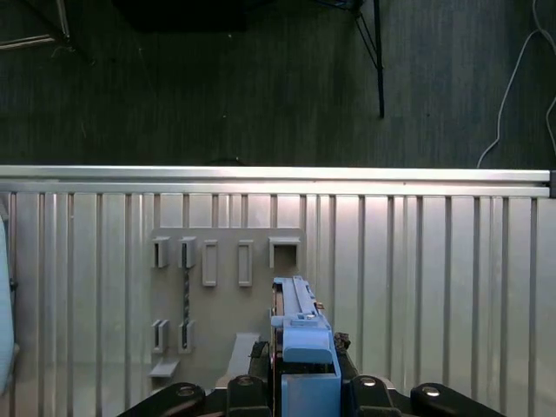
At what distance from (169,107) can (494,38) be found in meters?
1.264

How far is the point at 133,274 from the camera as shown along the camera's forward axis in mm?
465

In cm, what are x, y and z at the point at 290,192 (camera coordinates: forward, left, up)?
(46.7, -1.7, 2.7)

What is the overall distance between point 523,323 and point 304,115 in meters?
0.988

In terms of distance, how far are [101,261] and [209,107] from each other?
3.045ft

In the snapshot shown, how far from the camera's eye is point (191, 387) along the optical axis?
10.2 centimetres

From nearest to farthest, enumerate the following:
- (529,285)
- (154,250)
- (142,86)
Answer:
(154,250) → (529,285) → (142,86)

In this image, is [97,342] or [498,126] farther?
[498,126]

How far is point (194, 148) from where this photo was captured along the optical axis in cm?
127.4

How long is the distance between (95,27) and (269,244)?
51.32 inches

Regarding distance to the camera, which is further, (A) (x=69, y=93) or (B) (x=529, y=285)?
(A) (x=69, y=93)

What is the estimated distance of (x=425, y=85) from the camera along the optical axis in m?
1.292

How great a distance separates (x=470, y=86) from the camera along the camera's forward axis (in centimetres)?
129.6

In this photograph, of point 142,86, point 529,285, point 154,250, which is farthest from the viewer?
point 142,86

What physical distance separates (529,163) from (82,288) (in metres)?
1.511

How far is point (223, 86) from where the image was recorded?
127.5 cm

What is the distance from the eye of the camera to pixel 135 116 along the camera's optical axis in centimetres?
127.5

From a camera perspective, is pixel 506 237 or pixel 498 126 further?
pixel 498 126

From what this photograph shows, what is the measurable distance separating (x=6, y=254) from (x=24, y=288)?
53 millimetres

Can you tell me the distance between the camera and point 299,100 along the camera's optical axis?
127.8 centimetres

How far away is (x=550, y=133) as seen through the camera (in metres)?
1.297

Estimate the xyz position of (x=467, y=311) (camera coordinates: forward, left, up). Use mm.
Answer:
(468, -261, -136)

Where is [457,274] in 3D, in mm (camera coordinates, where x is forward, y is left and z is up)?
(468, -246, -86)
